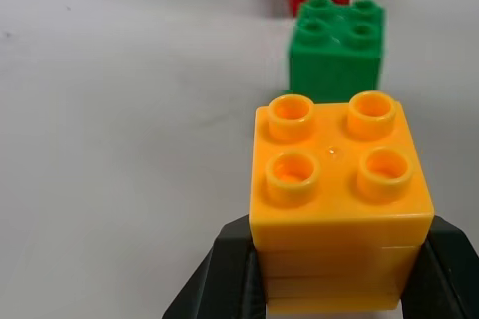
Input: What's the orange-yellow cube's width in centimetres? Use a full sentence.
Output: From the image, the width of the orange-yellow cube is estimated at 3.3 cm.
Input: Actual length of the orange-yellow cube, please. (in centimetres) Use a full sentence.
Output: Measured along its longest side, the orange-yellow cube is about 4.9 cm.
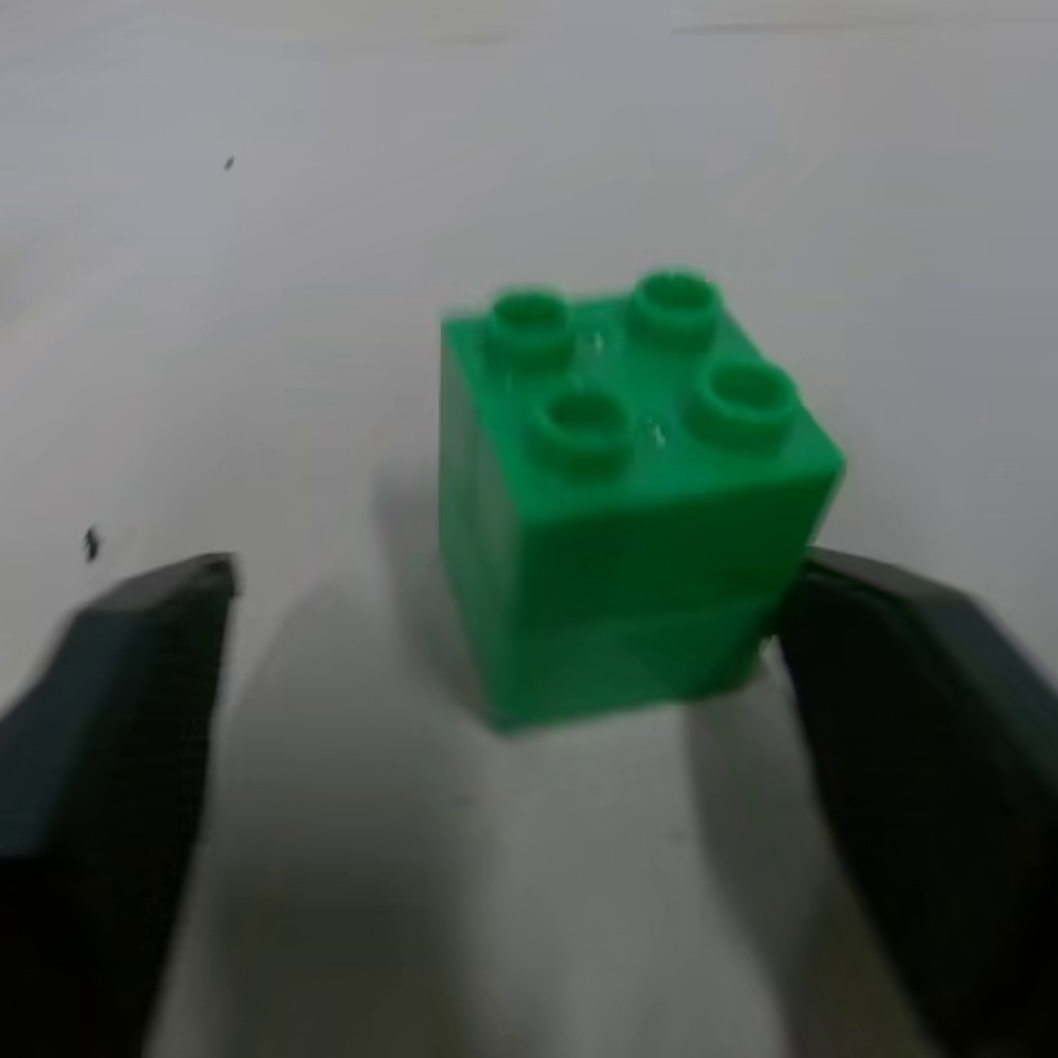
Input: What's the green cube's width in centimetres? Use a full sentence.
Output: From the image, the width of the green cube is estimated at 4.5 cm.
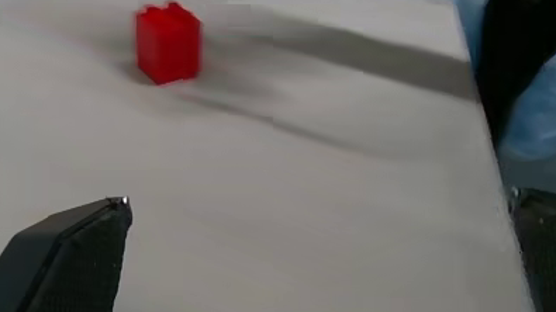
Input: What's the red cube's width in centimetres? Use a full sentence.
Output: From the image, the width of the red cube is estimated at 4.1 cm.
